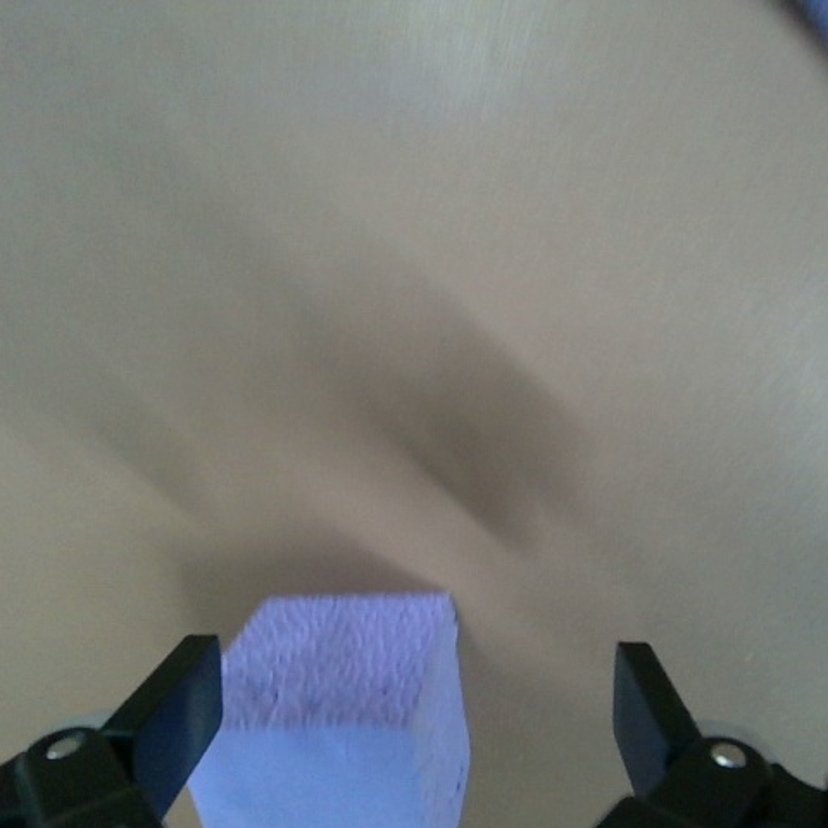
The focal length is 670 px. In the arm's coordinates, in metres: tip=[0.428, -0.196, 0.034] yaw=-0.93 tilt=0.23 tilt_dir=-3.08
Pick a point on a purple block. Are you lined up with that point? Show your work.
Purple block: pixel (342, 732)
Where the gripper would land: (418, 674)
Offset right in the image ≈ -0.013 m
Offset up in the image ≈ -0.001 m
Image right, in the arm's axes = (cos(yaw), sin(yaw)) = (cos(-0.93), sin(-0.93)) = (0.598, -0.802)
Image up, in the arm's axes = (-sin(yaw), cos(yaw)) = (0.802, 0.598)
Move = offset right · image right + offset up · image up = -0.013 · (0.598, -0.802) + (-0.001) · (0.802, 0.598) = (-0.009, 0.010) m
New position = tip + move = (0.428, -0.196) + (-0.009, 0.010) = (0.419, -0.186) m
Length of the move = √((-0.009)² + 0.010²) = 0.013 m
Lined up (within 0.02 m)? 0.013 < 0.02, so yes
